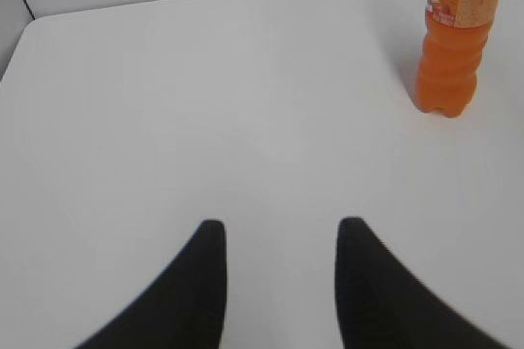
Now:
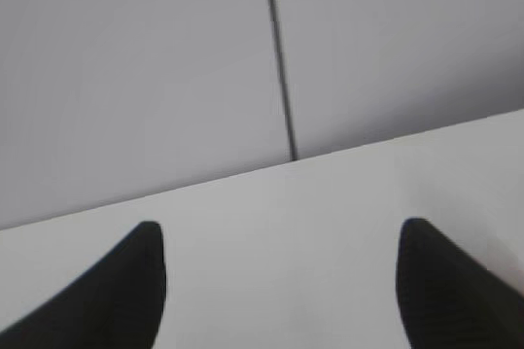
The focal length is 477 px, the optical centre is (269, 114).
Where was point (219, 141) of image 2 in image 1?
out of view
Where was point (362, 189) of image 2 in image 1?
[336, 0]
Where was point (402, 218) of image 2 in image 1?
[360, 19]
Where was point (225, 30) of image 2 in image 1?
out of view
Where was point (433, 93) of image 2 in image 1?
out of view
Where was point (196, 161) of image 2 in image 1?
out of view
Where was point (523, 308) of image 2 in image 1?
on the gripper
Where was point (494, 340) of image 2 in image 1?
on the gripper
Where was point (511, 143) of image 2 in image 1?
out of view
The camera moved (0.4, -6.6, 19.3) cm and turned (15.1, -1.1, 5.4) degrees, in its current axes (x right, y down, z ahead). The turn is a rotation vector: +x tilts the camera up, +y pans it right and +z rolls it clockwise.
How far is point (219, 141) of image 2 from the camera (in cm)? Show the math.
Match in image 1: out of view, so can't triangulate
Estimated depth ≈ 58.2 cm
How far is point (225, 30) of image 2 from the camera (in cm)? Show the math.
Match in image 1: out of view, so can't triangulate
Estimated depth ≈ 51.7 cm
